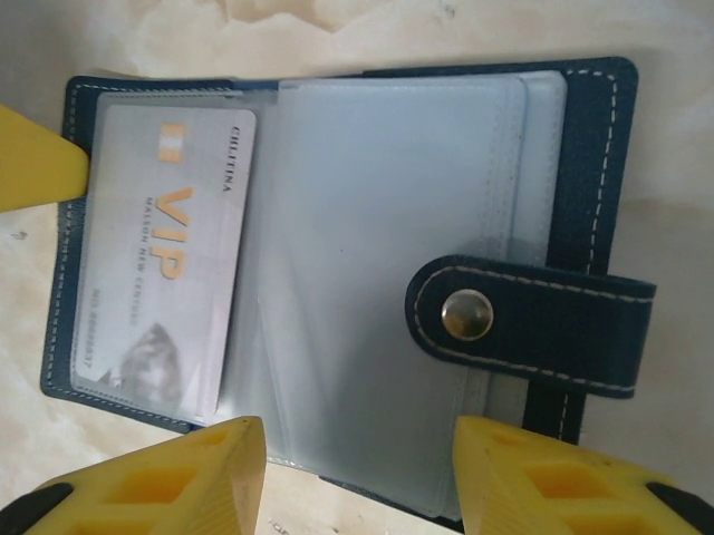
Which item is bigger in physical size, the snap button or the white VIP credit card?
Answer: white VIP credit card
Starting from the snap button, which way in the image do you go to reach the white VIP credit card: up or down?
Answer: up
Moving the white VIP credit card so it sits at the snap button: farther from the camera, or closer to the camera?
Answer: closer
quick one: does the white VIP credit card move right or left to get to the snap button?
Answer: right
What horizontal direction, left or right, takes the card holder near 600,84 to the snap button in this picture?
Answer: left
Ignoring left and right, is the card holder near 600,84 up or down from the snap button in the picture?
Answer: up
